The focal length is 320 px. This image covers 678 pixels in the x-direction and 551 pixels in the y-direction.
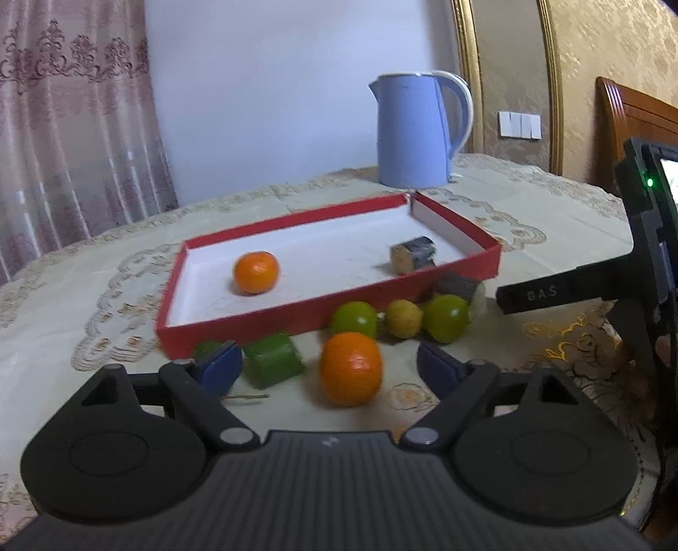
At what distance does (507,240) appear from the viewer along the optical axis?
353 mm

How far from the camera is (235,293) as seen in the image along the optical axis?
30.7 cm

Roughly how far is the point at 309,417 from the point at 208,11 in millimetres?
1415

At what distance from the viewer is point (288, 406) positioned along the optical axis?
0.605 feet

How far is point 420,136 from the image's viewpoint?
540 millimetres

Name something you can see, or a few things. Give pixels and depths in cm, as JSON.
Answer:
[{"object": "yellow fruit", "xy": [404, 318], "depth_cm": 21.5}, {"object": "green block", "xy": [273, 359], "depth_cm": 19.4}, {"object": "red tray", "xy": [297, 316], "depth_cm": 23.4}]

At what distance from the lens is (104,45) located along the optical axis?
0.759m

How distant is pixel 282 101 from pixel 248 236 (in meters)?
0.916

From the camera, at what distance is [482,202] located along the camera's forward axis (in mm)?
475

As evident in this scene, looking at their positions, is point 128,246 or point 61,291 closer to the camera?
point 61,291

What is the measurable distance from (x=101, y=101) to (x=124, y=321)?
1.115 m

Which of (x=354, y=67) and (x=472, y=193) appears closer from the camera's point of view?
(x=472, y=193)

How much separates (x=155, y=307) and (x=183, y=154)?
1.139 meters

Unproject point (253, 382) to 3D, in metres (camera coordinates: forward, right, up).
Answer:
(0.205, -0.053, -0.078)

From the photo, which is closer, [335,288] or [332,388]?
[332,388]

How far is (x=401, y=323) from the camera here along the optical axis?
0.706 feet

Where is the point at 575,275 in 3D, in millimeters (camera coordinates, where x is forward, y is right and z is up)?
(144, 143, -4)

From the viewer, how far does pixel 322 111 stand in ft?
3.588
